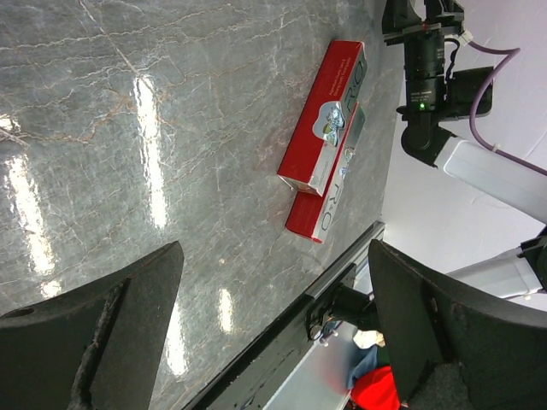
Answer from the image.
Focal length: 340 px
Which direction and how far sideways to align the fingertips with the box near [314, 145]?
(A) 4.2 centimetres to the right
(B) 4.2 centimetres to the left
(A)
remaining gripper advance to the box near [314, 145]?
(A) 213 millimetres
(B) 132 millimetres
(A)
